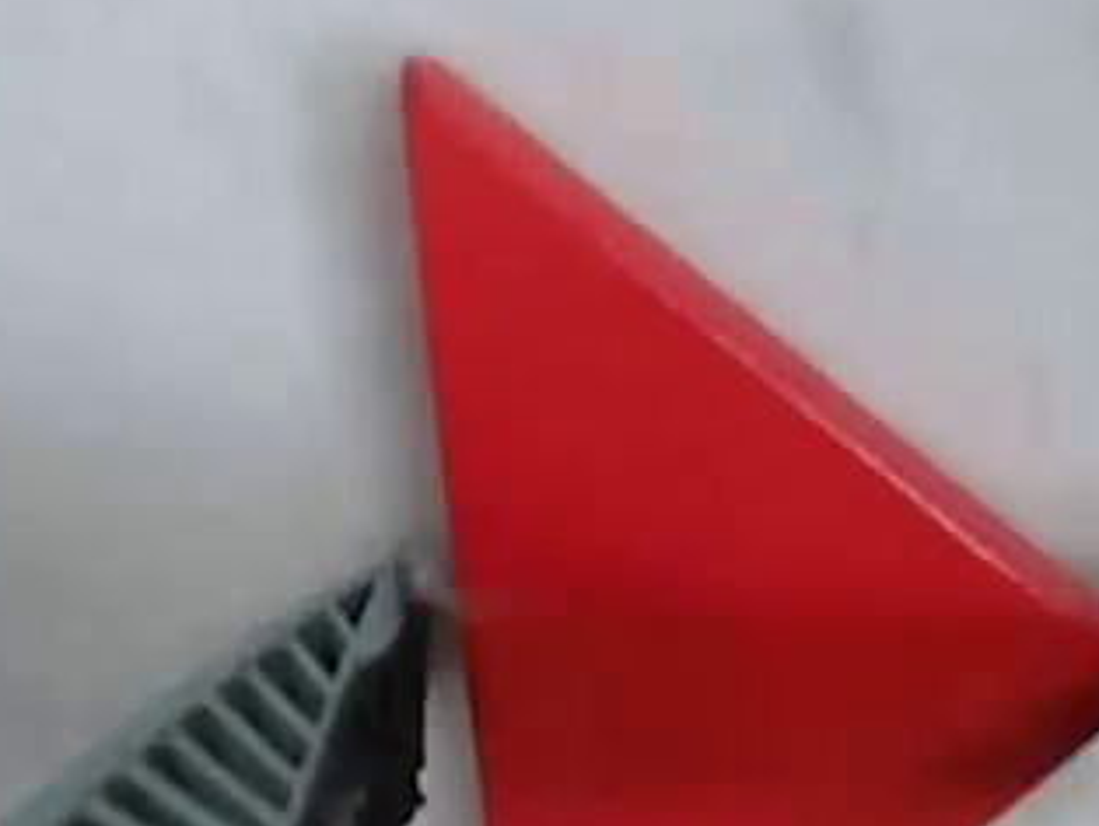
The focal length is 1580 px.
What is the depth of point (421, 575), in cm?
12.6
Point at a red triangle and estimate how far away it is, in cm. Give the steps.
Location: (771, 666)
Edge pixels: (468, 619), (1038, 550)
Apparent span = sqrt((1038 - 468)**2 + (619 - 550)**2) = 574 px
True span ~ 4.4 cm
Depth = focal length * true span / apparent span = 1580 * 4.4 / 574 = 12.1 cm
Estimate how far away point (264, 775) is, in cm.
10.1
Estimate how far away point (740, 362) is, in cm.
11.1
